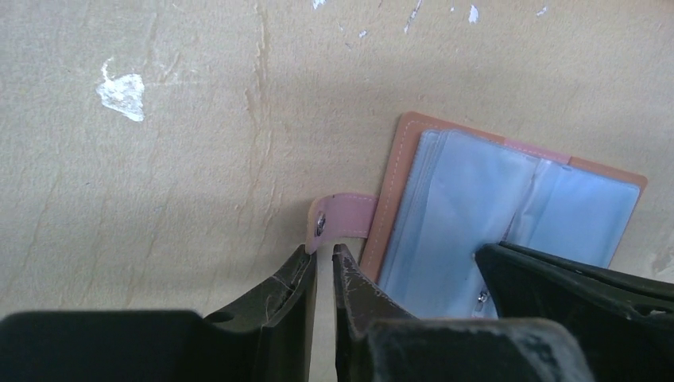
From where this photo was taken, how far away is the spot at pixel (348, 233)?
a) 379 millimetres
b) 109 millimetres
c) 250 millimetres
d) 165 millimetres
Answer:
d) 165 millimetres
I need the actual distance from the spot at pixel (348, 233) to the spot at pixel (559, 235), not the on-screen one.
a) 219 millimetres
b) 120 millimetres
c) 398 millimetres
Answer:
b) 120 millimetres
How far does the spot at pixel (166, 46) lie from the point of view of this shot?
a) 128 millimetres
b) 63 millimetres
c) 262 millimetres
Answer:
a) 128 millimetres
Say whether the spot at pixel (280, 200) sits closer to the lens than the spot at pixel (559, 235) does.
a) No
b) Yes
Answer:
b) Yes
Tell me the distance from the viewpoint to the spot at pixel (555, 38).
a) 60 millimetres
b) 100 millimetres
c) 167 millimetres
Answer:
c) 167 millimetres
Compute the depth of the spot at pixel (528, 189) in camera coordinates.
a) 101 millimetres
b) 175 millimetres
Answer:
b) 175 millimetres
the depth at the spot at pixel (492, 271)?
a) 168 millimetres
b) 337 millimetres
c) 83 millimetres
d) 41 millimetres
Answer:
a) 168 millimetres
